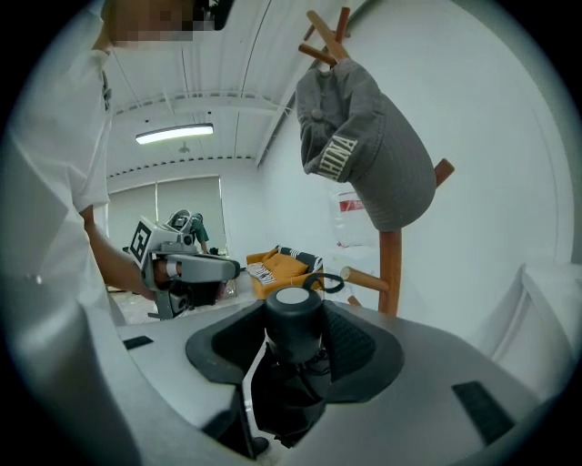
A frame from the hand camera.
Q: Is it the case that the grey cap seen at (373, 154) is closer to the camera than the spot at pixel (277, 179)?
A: Yes
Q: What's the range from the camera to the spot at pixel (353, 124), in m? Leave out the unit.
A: 0.107
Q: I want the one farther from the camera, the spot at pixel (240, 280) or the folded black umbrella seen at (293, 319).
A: spot at pixel (240, 280)
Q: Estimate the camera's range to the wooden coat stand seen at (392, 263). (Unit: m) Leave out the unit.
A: 0.166
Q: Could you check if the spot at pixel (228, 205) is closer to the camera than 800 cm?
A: Yes
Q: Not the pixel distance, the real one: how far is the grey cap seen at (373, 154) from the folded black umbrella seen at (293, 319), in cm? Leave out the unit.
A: 16.4
